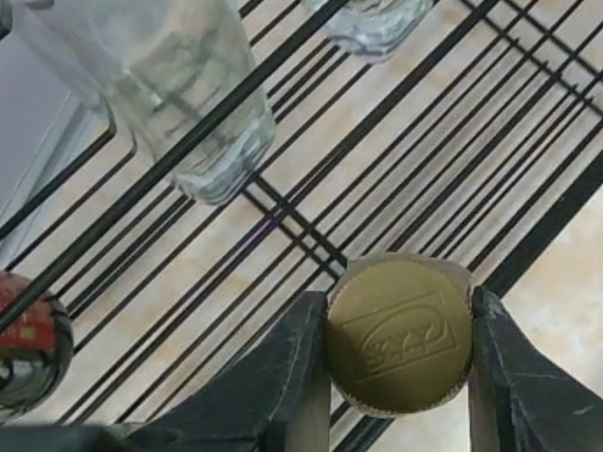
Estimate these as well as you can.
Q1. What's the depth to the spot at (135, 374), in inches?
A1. Approximately 18.2 inches.

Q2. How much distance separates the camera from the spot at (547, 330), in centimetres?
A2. Approximately 44.4 centimetres.

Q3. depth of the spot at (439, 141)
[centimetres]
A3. Approximately 47.8 centimetres.

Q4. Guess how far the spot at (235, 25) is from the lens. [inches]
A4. Approximately 9.3 inches.

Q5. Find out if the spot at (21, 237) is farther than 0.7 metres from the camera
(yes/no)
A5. No.

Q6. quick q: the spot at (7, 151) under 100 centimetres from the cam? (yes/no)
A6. Yes.

